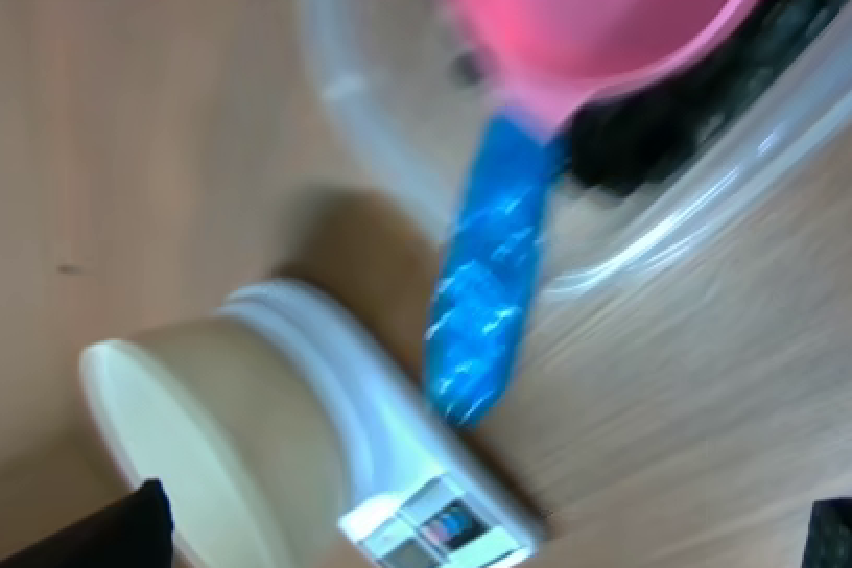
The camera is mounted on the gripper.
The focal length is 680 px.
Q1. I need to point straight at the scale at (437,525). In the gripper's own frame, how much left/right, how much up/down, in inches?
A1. Shift 1.4 in to the left and 8.2 in down.

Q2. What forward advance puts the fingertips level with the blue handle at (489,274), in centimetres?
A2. 9.0 cm or so.

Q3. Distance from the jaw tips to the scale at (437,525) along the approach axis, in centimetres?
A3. 21.3 cm.

